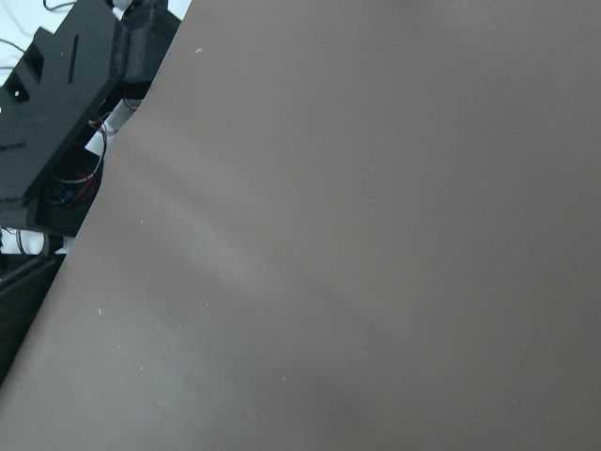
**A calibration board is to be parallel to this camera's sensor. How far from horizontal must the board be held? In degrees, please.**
about 27°

